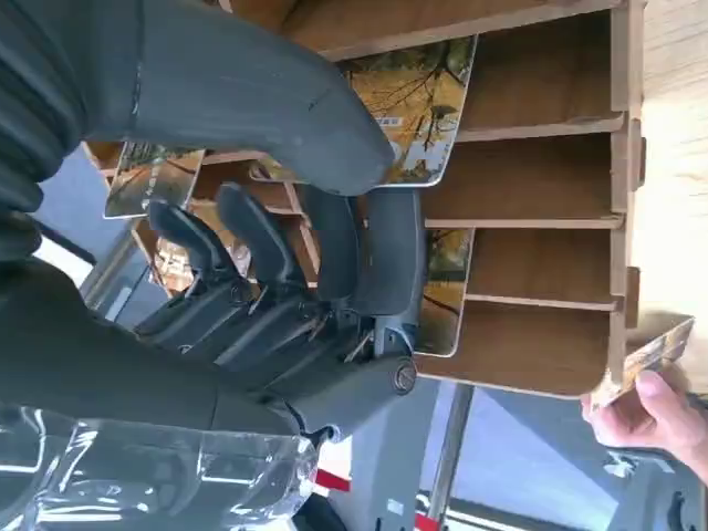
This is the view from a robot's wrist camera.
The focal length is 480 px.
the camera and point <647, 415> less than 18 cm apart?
Nope.
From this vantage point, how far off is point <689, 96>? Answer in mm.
That's 191 mm.
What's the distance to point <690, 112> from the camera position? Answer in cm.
Approximately 19.8 cm.
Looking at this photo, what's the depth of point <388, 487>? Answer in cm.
About 130.2 cm from the camera.
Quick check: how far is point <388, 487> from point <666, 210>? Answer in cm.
About 123.4 cm apart.
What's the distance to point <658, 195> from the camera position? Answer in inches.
Looks like 9.5 in.
